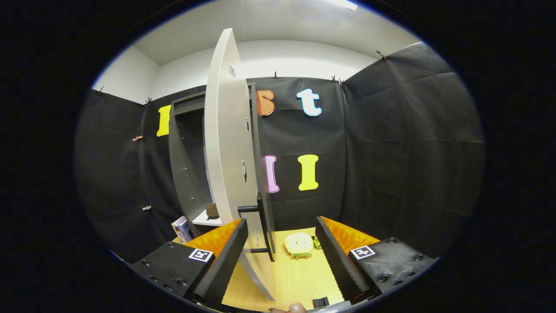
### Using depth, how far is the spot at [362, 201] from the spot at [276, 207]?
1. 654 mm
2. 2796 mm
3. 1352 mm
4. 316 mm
1.

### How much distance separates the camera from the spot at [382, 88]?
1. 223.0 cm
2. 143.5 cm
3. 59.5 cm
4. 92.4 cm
3.

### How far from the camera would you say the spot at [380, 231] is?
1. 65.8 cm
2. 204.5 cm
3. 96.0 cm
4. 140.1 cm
1.

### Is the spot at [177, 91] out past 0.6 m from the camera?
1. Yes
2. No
1.

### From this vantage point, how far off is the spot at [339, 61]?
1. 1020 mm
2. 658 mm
1.

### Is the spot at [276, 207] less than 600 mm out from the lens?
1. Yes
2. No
2.

